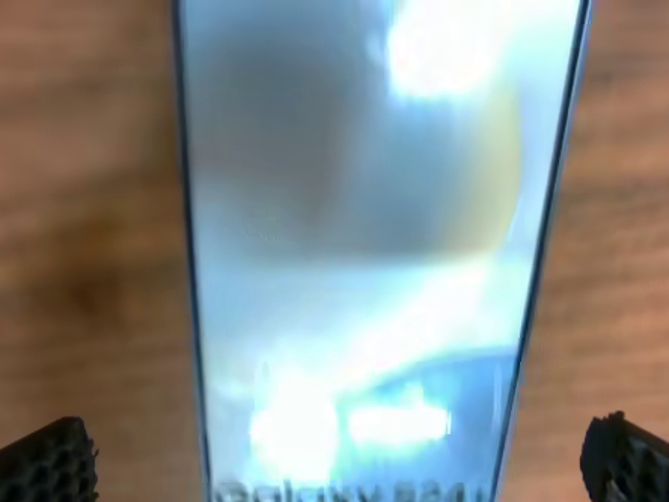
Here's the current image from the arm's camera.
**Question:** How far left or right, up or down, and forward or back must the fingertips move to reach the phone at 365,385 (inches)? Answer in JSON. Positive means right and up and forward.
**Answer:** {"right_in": 0.4, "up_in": 0.1, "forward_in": 0.6}

